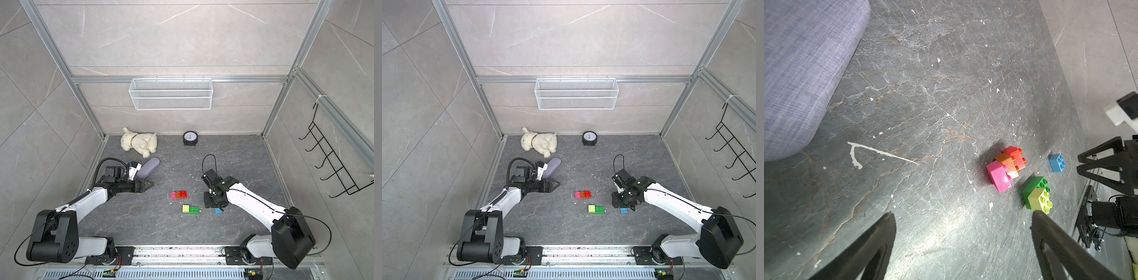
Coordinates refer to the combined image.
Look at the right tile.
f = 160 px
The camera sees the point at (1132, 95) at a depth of 21.3 cm.
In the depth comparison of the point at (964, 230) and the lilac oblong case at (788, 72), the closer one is the lilac oblong case at (788, 72).
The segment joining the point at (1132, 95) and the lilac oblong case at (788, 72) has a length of 39.3 cm.
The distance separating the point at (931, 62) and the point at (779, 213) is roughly 20.0 cm.
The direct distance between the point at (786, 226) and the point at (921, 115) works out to 13.7 cm.
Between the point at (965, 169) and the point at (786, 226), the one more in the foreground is the point at (786, 226).
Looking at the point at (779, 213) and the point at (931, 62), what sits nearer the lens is the point at (779, 213).
